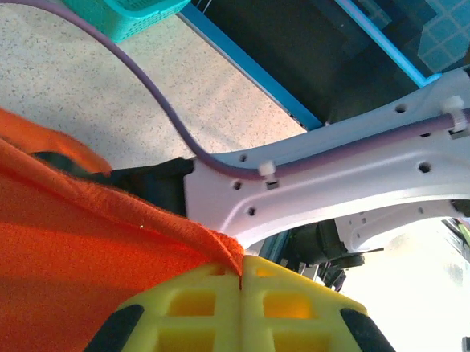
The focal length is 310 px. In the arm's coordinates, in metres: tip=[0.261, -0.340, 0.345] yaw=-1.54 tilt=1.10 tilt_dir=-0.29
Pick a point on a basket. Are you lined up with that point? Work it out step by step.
Basket: at (119, 12)
Going straight down, the gripper lands at: (81, 321)
Gap right in the picture: about -0.058 m (measured parallel to the ground, though from here the point appears right of the landing spot)
Gap up in the picture: about 0.353 m
Picture right, in the arm's axes = (cos(yaw), sin(yaw)) = (cos(-1.54), sin(-1.54)) = (0.031, -1.000)
Picture up, in the arm's axes = (-sin(yaw), cos(yaw)) = (1.000, 0.031)
Move = gap right * picture right + gap up * picture up = -0.058 * (0.031, -1.000) + 0.353 * (1.000, 0.031) = (0.351, 0.069) m
New position = tip + move = (0.261, -0.340) + (0.351, 0.069) = (0.612, -0.271) m
Length of the move = sqrt(0.351^2 + 0.069^2) = 0.358 m
Lined up (within 0.02 m)? 0.358 >= 0.02, so no
